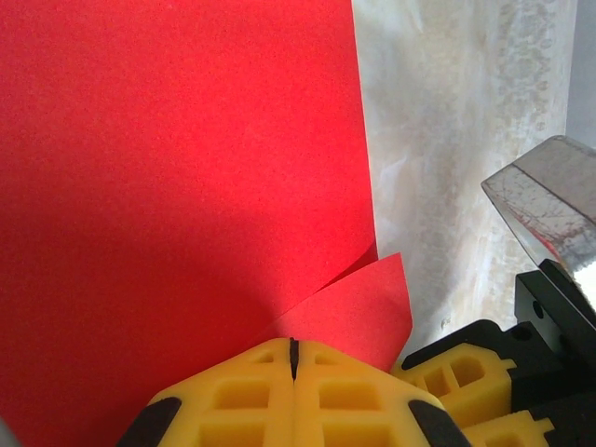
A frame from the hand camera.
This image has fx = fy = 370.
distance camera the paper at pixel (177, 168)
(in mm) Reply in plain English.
Seen from the camera, the paper at pixel (177, 168) lies at a depth of 69 millimeters.
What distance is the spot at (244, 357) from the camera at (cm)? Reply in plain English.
The spot at (244, 357) appears at a camera distance of 8.0 centimeters.
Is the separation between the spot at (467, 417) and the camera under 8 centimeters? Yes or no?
no
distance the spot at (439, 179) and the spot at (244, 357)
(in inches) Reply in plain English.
Taking depth into account, the spot at (439, 179) and the spot at (244, 357) are 5.1 inches apart.
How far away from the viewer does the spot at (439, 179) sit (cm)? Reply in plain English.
The spot at (439, 179) has a depth from the camera of 16.9 centimeters.
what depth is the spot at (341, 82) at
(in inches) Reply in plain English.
The distance between the lens and the spot at (341, 82) is 4.1 inches.
